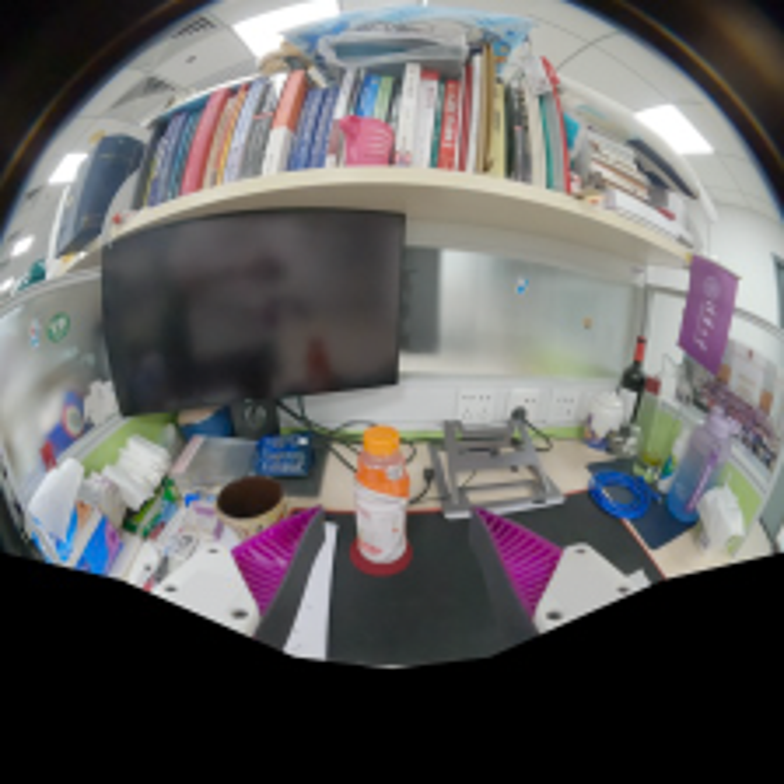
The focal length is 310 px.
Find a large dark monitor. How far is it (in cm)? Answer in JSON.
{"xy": [239, 306], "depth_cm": 42.9}
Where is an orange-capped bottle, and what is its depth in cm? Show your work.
Pixel: (383, 484)
Edge pixels: (358, 497), (407, 497)
Span in pixels = 407 - 358 = 49 px
True span: about 5.5 cm
Depth = focal length * true span / span in pixels = 310 * 5.5 / 49 = 34.8 cm
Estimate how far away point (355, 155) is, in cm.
29.0
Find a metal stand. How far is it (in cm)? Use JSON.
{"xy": [484, 456], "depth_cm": 54.5}
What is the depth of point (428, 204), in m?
0.40
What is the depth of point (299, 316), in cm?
47.3
